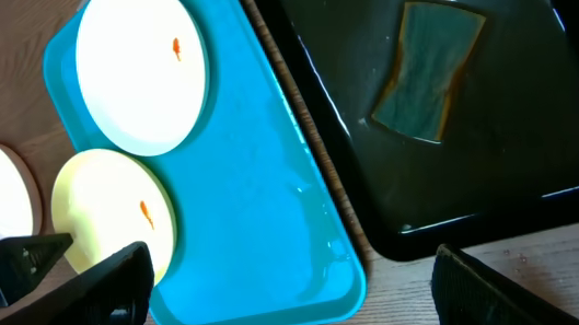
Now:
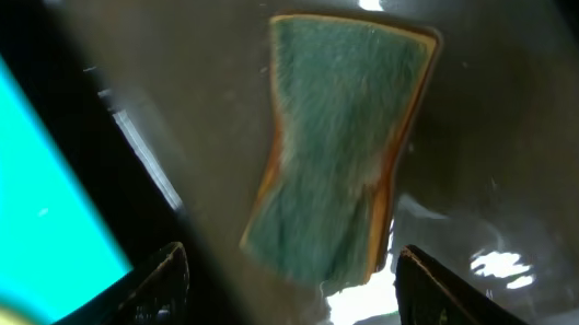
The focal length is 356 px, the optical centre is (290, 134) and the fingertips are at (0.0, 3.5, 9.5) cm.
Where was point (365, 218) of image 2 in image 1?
[440, 105]
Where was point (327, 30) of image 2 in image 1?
[433, 10]
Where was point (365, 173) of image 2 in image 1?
[442, 82]
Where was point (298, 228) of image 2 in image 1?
[406, 106]
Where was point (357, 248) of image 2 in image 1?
[434, 119]
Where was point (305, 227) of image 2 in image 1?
[410, 106]
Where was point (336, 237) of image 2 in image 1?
[425, 112]
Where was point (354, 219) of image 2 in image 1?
[434, 104]
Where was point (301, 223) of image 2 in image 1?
[408, 104]
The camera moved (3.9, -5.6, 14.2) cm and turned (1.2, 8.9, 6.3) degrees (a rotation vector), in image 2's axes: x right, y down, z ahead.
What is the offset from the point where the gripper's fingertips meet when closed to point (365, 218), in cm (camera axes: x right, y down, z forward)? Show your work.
Same point in image 1: (440, 105)
Lens distortion: small
With the camera's turn undone = (440, 105) rotated by (-1.2, -8.9, -6.3) degrees = (375, 101)
Disparity in y = 101 - 218 = -117 px
Pixels from centre = 101 - 134 = -33 px
Depth = (focal length * move down - pixels from centre * move ahead) / disparity = (356 * (-5.6) - (-33) * 14.2) / (-117) = (-1993.6 - (-468.6)) / (-117) = -1525 / (-117) = 13.0 cm
Right of the camera = (x - centre x) * depth / focal length = (365 - 290) * 13.0 / 356 = 2.7 cm
Down from the camera = (y - centre y) * depth / focal length = (218 - 134) * 13.0 / 356 = 3.1 cm
From the fingertips = (right, down, depth) - fingertips = (2.7, 3.1, 13.0) - (0.0, 3.5, 9.5) = (2.7, -0.4, 3.5) cm
Would the fingertips close on that exact spot? no
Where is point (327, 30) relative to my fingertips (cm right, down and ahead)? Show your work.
Same point in image 1: (433, 10)
Lens distortion: small, but the shift is too small to rely on once the turn is undone
Depth by eye: about 12.1 cm
Right of the camera = (x - centre x) * depth / focal length = (327 - 290) * 12.1 / 356 = 1.3 cm
Down from the camera = (y - centre y) * depth / focal length = (30 - 134) * 12.1 / 356 = -3.5 cm
From the fingertips = (right, down, depth) - fingertips = (1.3, -3.5, 12.1) - (0.0, 3.5, 9.5) = (1.3, -7.0, 2.6) cm
Would the fingertips close on that exact spot? no
